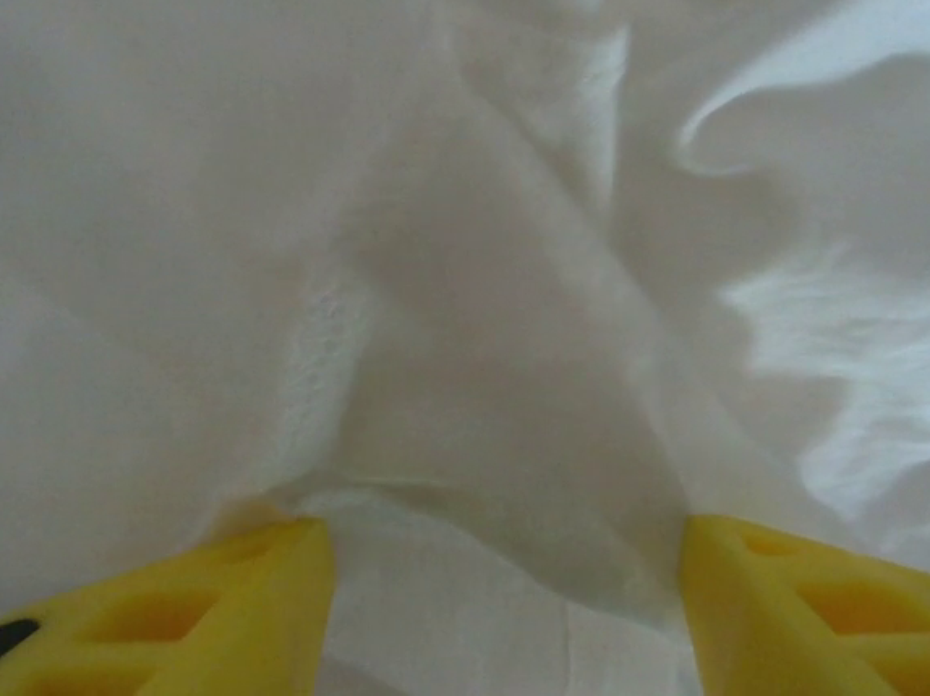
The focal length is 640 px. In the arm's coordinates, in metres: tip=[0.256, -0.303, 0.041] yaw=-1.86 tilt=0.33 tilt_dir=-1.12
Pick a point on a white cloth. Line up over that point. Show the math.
White cloth: pixel (499, 246)
Going straight down, the gripper lands at: (484, 505)
Gap right in the image ≈ 0.003 m
Gap up in the image ≈ 0.043 m
Image right, in the arm's axes = (cos(yaw), sin(yaw)) = (cos(-1.86), sin(-1.86)) = (-0.285, -0.958)
Image up, in the arm's axes = (-sin(yaw), cos(yaw)) = (0.958, -0.285)
Move = gap right · image right + gap up · image up = 0.003 · (-0.285, -0.958) + 0.043 · (0.958, -0.285) = (0.040, -0.015) m
New position = tip + move = (0.256, -0.303) + (0.040, -0.015) = (0.296, -0.318) m
Length of the move = √(0.040² + (-0.015)²) = 0.043 m
Lined up to begin with (within 0.02 m)? 0.043 ≥ 0.02, so no
